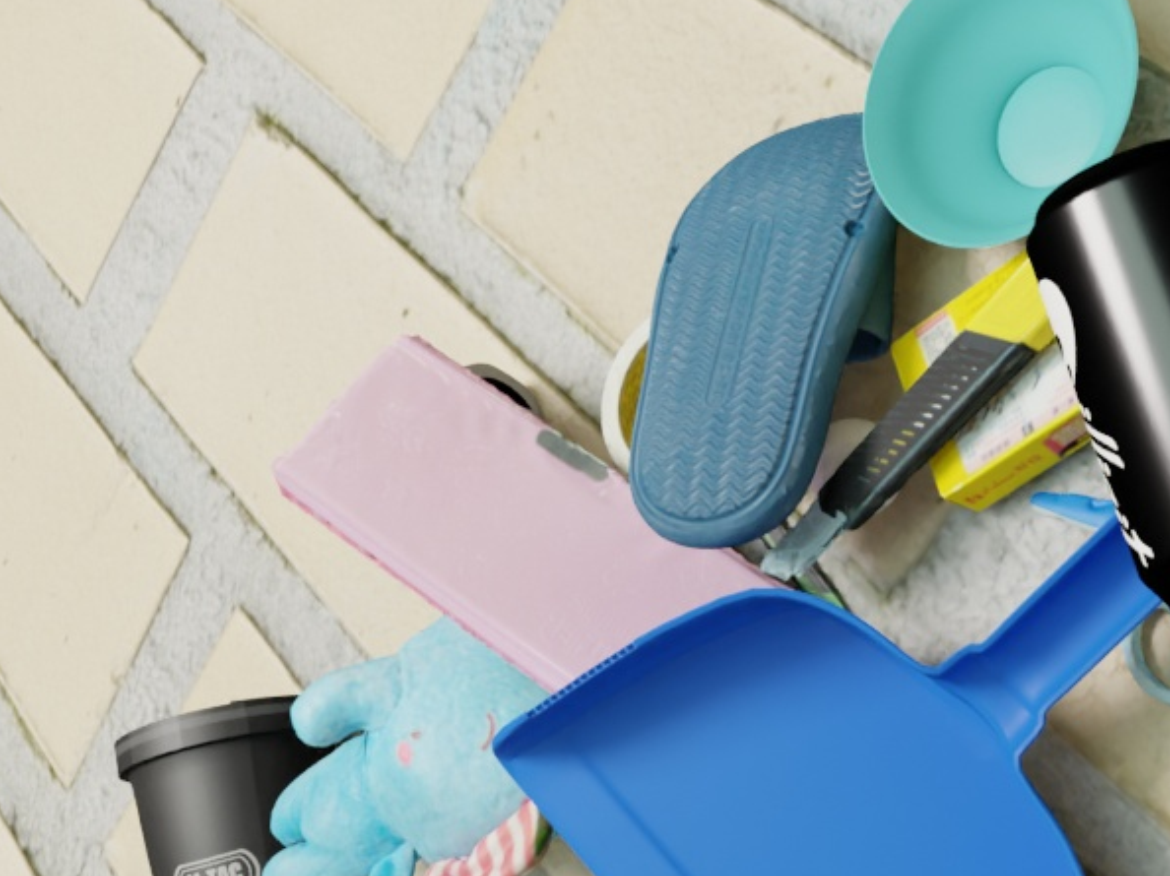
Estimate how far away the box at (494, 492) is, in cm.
76.0
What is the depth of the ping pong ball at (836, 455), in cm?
72.7
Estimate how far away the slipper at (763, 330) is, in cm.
73.3
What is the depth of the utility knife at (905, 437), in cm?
68.3
